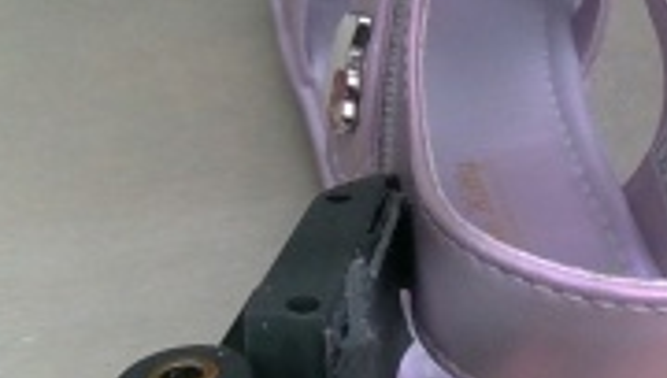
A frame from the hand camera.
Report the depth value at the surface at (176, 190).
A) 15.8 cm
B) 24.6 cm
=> A)
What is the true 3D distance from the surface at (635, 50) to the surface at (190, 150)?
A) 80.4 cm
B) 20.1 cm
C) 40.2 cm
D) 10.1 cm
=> D)
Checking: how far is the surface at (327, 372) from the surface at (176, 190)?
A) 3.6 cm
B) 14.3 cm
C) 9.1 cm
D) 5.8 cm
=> C)
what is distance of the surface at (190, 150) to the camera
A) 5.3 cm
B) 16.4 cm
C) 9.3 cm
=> B)
